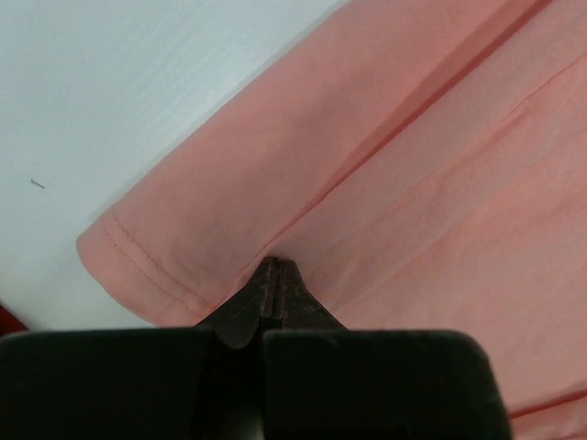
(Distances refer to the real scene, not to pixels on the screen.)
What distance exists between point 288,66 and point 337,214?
0.189 feet

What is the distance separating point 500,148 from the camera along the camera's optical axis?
0.134 metres

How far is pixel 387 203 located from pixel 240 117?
2.57 inches

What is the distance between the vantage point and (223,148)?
13.6cm

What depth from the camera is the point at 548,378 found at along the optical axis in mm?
168

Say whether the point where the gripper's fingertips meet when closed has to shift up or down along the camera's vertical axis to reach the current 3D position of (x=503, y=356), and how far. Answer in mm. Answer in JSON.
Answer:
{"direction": "down", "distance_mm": 46}

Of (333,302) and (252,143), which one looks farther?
(333,302)

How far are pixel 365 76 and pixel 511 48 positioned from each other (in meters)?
0.050

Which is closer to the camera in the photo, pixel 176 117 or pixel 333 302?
pixel 176 117

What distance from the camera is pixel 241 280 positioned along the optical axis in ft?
0.509

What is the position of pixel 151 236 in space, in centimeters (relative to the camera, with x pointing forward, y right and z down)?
(14.9, -6.0, 0.5)

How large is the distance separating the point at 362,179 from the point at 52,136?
123mm

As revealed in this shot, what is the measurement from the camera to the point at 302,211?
0.147 meters

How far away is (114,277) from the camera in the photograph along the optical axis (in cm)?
15.6

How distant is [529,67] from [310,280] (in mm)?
113

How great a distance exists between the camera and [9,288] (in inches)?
6.58

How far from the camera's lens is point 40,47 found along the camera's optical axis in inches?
5.08

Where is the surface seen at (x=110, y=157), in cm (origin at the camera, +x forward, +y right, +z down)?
(14.1, -7.3, -2.7)

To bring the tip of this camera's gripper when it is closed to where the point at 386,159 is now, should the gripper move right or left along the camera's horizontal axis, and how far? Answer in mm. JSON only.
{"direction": "right", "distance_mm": 40}

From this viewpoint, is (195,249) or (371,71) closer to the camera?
(371,71)

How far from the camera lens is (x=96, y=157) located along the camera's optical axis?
14.2cm

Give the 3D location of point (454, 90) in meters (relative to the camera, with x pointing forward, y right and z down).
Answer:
(0.128, 0.057, -0.048)

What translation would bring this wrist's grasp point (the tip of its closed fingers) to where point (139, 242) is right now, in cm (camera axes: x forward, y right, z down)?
(0.1, -6.0, -0.9)

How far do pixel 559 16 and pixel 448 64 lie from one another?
1.36 inches

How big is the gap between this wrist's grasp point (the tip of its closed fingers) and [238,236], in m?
0.022
